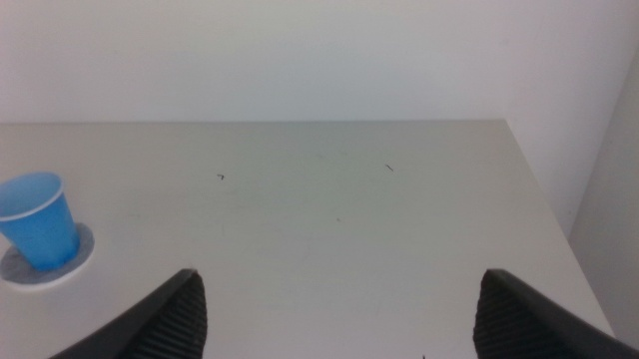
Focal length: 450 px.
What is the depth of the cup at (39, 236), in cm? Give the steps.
Real size ~ 9.1 cm
Endpoints: (22, 176), (50, 270)
Size in pixels = sqrt((50 - 22)**2 + (270 - 176)**2) = 98 px
Distance from the camera = focal length * real size / size in pixels = 450 * 9.1 / 98 = 41.8 cm
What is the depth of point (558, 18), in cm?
57.2
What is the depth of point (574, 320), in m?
0.09
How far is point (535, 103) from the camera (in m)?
0.64
